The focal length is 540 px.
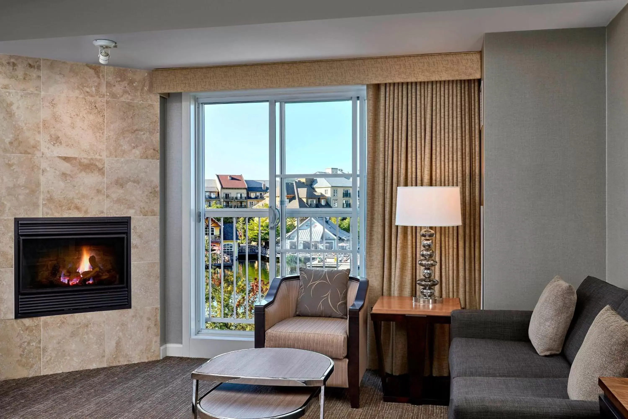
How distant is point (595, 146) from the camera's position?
3277 mm

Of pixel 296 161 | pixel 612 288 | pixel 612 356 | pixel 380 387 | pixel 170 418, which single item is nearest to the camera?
pixel 612 356

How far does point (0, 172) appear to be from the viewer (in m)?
3.81

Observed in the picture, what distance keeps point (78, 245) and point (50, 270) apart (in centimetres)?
27

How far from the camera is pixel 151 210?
4238mm

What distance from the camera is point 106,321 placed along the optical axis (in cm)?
411

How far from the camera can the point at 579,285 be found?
3283mm

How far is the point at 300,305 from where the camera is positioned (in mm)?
3865

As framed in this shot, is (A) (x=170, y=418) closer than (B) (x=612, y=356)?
No

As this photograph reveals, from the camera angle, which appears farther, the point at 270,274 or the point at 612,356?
the point at 270,274

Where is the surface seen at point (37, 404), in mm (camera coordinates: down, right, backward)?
(1206, -1713, -3318)

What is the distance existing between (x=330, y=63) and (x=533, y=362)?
8.03 ft

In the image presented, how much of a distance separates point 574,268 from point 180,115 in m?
3.10

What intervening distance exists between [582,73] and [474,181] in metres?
0.97

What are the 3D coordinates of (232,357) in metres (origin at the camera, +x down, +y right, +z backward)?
(0.79, -0.43, -2.87)

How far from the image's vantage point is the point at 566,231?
10.9 feet

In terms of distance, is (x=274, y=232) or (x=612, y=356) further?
(x=274, y=232)

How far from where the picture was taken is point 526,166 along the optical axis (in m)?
3.37

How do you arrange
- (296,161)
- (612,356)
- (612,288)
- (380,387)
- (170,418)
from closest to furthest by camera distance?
(612,356), (612,288), (170,418), (380,387), (296,161)

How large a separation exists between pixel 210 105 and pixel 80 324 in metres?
1.99

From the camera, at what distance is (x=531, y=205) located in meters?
3.37

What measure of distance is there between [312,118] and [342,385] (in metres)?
2.06

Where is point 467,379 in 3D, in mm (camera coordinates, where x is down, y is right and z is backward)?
(774, 700, -2447)
